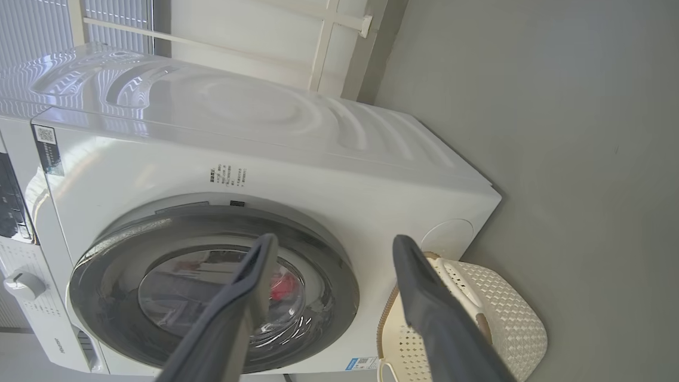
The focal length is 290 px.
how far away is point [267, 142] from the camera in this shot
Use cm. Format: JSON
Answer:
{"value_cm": 40}
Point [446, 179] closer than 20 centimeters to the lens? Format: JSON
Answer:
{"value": false}
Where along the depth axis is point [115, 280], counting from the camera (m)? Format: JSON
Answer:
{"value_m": 0.40}
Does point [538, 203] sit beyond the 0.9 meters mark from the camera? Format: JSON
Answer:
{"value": false}
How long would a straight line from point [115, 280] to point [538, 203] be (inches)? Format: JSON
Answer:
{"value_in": 26}
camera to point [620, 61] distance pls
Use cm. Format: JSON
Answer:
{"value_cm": 38}
